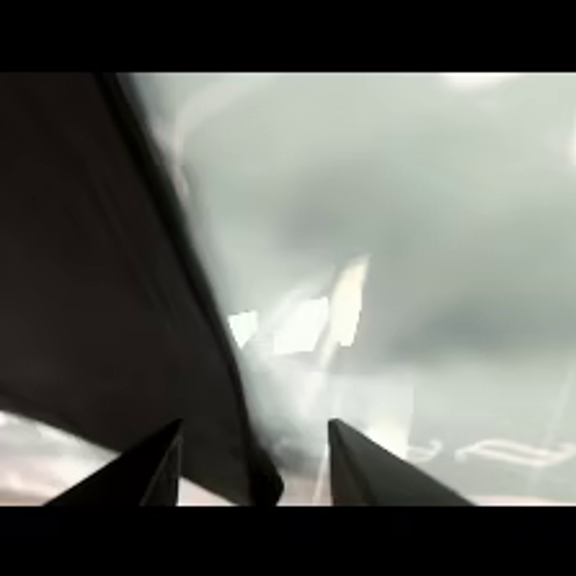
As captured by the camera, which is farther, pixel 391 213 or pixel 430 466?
pixel 430 466

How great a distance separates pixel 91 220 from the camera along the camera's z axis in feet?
0.64

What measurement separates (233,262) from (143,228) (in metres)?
0.03

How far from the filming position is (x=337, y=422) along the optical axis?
0.19m

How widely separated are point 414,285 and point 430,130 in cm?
4.3

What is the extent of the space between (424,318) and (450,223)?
0.03 meters

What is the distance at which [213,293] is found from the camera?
7.70 inches

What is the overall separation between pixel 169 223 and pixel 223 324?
0.04 metres

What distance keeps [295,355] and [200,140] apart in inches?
3.07

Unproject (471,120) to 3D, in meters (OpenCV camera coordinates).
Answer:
(0.037, -0.034, 0.125)

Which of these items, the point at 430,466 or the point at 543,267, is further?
the point at 430,466

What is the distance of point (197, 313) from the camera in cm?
20.5

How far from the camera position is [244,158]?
6.15 inches

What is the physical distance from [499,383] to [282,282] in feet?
0.22

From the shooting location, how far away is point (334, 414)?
0.21 m

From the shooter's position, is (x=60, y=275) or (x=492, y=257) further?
(x=60, y=275)

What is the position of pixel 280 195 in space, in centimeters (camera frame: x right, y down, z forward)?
(-0.2, -2.5, 15.9)

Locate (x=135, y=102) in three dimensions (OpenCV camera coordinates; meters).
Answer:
(-0.041, -0.050, 0.159)

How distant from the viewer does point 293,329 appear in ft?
0.62

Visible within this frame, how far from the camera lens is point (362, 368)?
188 millimetres

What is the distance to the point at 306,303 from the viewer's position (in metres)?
0.18
